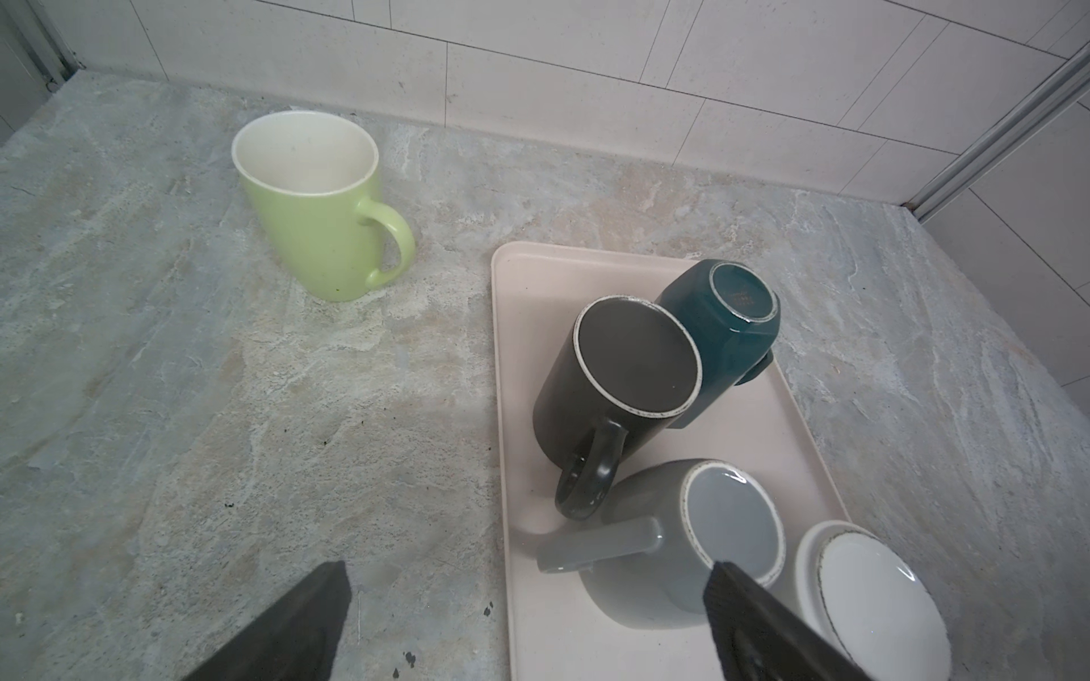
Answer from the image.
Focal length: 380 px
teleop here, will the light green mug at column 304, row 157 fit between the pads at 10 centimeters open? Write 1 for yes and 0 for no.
1

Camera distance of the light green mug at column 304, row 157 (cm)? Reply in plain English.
I'd say 26.9 centimeters.

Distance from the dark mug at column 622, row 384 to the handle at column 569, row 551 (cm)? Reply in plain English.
About 8.5 centimeters apart.

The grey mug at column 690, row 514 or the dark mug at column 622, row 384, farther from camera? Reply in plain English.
It would be the dark mug.

